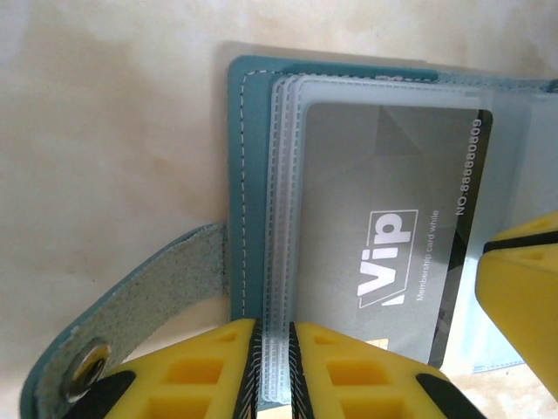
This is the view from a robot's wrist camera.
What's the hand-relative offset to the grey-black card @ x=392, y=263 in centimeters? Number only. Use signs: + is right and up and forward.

(3.3, 1.6, 1.3)

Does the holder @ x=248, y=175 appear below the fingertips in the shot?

No.

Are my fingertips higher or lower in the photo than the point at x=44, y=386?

Higher.

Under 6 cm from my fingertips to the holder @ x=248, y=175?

Yes.

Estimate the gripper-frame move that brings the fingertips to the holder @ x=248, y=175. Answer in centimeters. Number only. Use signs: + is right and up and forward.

(-0.7, 4.3, 1.0)

